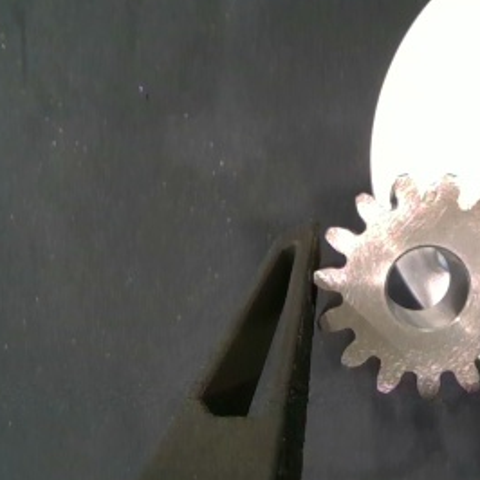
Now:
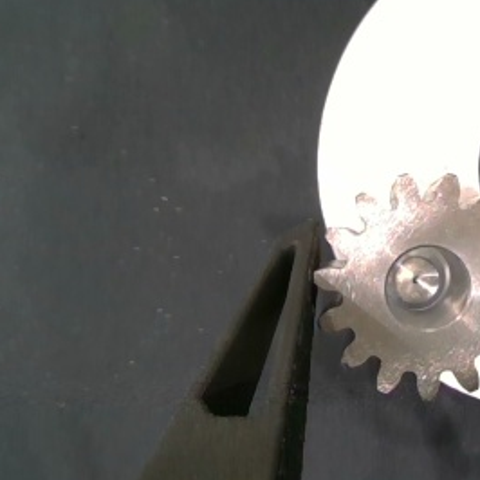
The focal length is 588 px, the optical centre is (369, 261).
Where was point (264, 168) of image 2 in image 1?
[318, 141]
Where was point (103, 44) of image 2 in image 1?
[174, 11]
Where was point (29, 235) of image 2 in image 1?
[89, 188]
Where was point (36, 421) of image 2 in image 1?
[83, 368]
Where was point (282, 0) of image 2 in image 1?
out of view
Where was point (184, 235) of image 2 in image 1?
[238, 199]
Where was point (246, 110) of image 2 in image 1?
[305, 85]
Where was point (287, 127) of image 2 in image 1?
[343, 103]
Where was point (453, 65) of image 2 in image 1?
out of view
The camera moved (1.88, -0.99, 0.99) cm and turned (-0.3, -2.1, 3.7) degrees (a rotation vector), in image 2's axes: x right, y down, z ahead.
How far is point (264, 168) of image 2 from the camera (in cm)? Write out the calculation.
Match in image 1: (318, 141)
Lens distortion: small
Corrected for the turn = (318, 141) rotated by (0.3, 2.1, -3.7) degrees = (332, 141)
Disparity in x = 332 - 264 = 68 px
Pixels from centre = 332 - 369 = -37 px
Depth = (focal length * move right - pixels from centre * move ahead) / disparity = (588 * 1.88 - (-37) * 0.99) / 68 = (1105.44 - (-36.63)) / 68 = 1142.07 / 68 = 16.8 cm
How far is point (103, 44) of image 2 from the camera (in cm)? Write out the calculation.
Match in image 1: (174, 11)
Lens distortion: small
Corrected for the turn = (174, 11) rotated by (0.3, 2.1, -3.7) degrees = (182, 23)
Disparity in x = 182 - 103 = 79 px
Pixels from centre = 182 - 369 = -187 px
Depth = (focal length * move right - pixels from centre * move ahead) / disparity = (588 * 1.88 - (-187) * 0.99) / 79 = (1105.44 - (-185.13)) / 79 = 1290.57 / 79 = 16.3 cm
